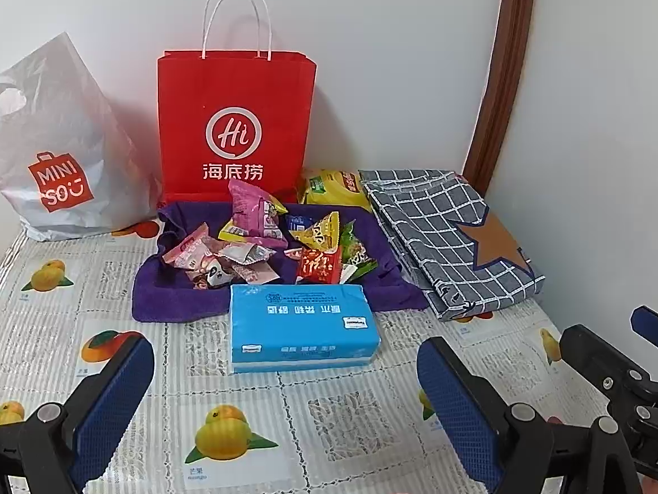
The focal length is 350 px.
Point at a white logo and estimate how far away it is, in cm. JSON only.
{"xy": [233, 136], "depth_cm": 50.5}
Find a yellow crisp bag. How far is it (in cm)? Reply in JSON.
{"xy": [324, 186], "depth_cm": 62.3}
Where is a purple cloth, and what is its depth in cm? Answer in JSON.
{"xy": [164, 296], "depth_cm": 38.9}
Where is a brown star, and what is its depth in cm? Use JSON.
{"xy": [493, 242], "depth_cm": 56.1}
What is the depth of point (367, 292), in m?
0.432
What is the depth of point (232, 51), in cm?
51.4
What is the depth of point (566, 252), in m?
0.523
